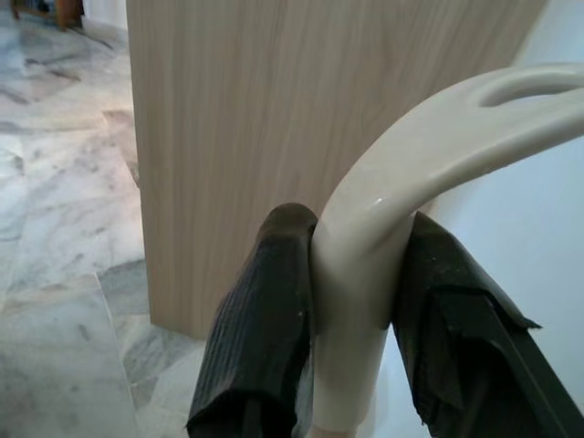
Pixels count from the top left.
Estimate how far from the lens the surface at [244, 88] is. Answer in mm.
483 mm from the camera.

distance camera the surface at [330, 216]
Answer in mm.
That's 72 mm.

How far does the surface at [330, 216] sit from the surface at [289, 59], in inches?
approx 17 in

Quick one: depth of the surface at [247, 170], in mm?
I'd say 557 mm.

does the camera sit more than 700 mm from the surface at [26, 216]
Yes.

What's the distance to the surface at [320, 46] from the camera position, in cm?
Looks like 43 cm.

